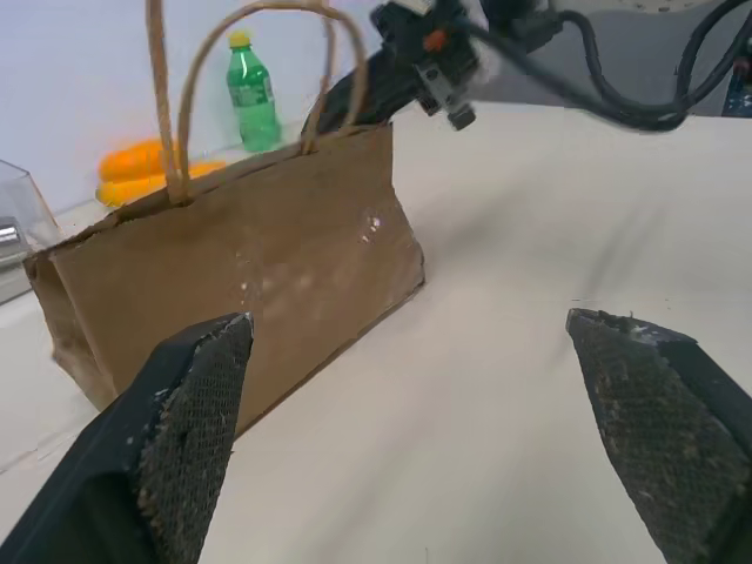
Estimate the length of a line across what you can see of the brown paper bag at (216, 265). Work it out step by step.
True span ≈ 19.1 cm
Opposite edges: (90, 400), (342, 132)
Span in the image = sqrt((342 - 90)^2 + (400 - 132)^2) = 368 px
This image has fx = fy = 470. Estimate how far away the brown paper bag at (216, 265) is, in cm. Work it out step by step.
Distance from the camera = focal length * true span / span in the image = 470 * 19.1 / 368 = 24.4 cm
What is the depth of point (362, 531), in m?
0.198
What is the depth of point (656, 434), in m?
0.071
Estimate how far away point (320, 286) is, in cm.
27.4
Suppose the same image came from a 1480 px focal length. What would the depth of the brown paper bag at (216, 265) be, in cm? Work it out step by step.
Distance from the camera = focal length * true span / span in the image = 1480 * 19.1 / 368 = 76.8 cm
